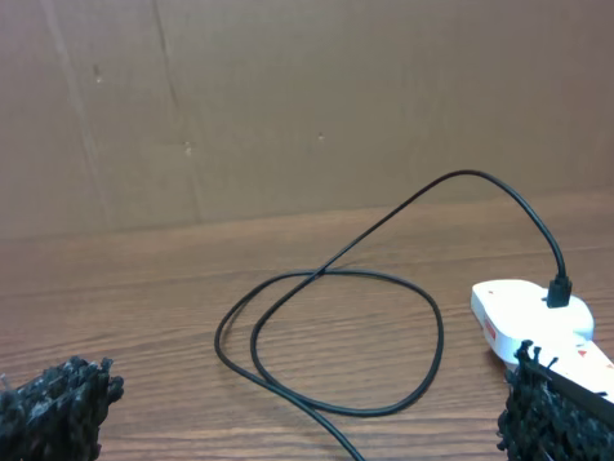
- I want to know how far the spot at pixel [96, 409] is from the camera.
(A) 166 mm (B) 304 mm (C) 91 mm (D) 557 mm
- C
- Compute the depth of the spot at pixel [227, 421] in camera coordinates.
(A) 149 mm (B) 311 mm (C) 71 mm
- B
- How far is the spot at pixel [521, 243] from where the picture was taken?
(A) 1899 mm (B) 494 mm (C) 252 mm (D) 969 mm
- B
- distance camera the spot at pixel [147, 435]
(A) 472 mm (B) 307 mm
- B
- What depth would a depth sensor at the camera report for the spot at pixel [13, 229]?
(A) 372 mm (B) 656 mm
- B
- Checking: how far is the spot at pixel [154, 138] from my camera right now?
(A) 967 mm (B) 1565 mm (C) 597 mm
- C
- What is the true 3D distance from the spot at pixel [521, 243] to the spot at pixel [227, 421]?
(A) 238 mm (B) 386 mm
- B
